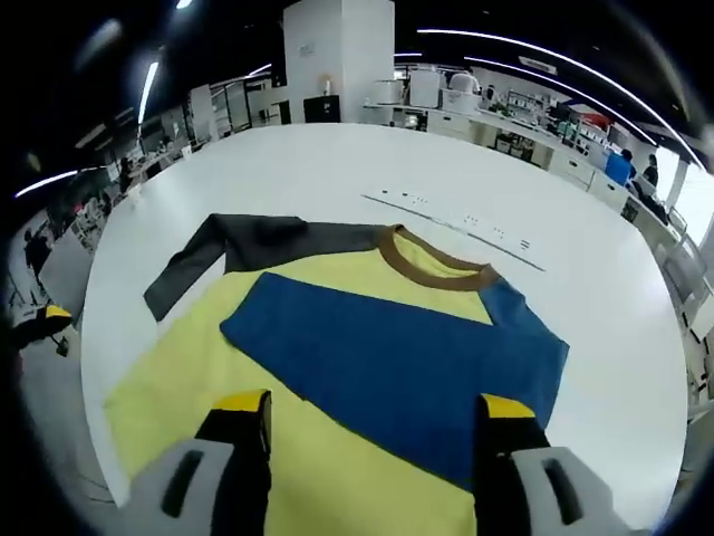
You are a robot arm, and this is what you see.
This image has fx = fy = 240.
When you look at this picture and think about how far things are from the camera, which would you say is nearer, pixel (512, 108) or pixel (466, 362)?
pixel (466, 362)

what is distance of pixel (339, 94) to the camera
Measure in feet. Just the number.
6

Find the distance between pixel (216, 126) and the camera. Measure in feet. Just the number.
13

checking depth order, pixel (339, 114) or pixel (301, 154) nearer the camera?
pixel (301, 154)

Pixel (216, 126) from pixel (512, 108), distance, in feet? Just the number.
23

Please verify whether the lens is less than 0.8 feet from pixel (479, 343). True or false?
True

